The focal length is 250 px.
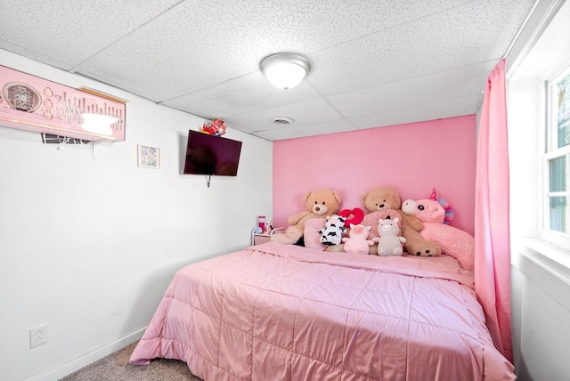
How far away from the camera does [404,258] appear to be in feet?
7.29

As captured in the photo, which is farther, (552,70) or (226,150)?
(226,150)

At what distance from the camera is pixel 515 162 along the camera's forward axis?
1594 mm

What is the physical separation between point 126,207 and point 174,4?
160cm

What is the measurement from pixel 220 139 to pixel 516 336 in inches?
111

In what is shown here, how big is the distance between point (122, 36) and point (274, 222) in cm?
290

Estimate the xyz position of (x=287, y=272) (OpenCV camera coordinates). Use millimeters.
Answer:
(17, 629, 1879)

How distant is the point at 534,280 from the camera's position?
124 cm

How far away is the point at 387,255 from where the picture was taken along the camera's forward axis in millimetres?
2416

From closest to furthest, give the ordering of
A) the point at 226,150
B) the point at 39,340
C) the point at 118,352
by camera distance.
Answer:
the point at 39,340, the point at 118,352, the point at 226,150

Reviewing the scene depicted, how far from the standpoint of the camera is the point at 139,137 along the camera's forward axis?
2156 millimetres

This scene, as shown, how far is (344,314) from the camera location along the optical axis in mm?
1288

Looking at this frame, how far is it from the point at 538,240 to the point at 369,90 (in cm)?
148

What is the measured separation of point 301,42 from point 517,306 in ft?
6.67

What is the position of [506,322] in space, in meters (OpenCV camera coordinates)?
(1.28, 0.77, 1.43)

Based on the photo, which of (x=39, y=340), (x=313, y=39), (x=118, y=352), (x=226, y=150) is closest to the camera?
(x=313, y=39)

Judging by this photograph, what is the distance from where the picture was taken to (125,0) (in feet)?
3.50

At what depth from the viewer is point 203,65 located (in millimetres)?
1607

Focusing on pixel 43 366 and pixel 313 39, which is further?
pixel 43 366

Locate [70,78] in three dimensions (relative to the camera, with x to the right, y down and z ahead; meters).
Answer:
(-1.51, -0.79, 1.73)

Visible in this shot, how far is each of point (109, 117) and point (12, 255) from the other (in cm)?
107

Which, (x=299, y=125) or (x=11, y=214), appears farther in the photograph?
(x=299, y=125)

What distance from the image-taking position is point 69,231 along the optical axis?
173 centimetres
